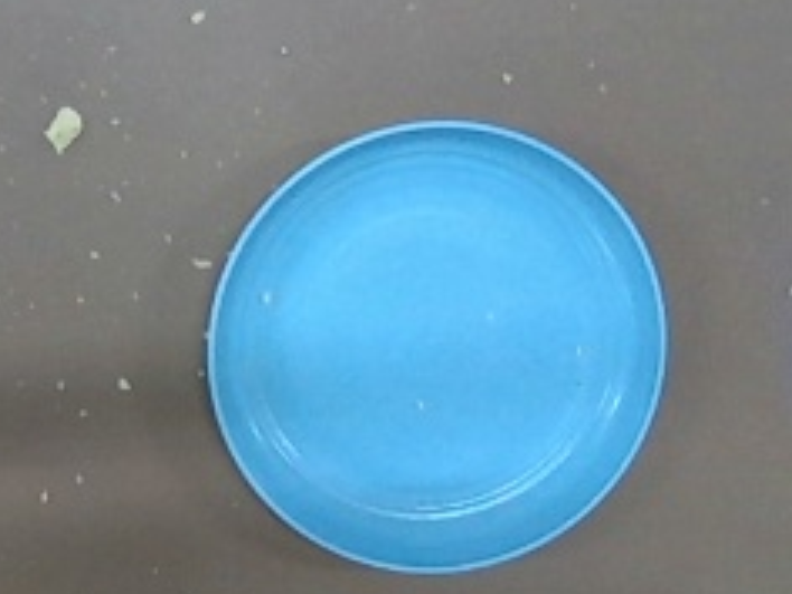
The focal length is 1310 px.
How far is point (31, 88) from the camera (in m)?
0.565
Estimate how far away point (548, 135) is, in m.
0.574
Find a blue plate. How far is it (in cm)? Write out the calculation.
Pixel: (437, 323)
Opposite edges: (209, 347), (662, 347)
Apparent size = 662 − 209 = 453 px
Real size ≈ 19.8 cm
Depth = focal length × real size / apparent size = 1310 × 19.8 / 453 = 57.3 cm
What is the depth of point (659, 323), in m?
0.562
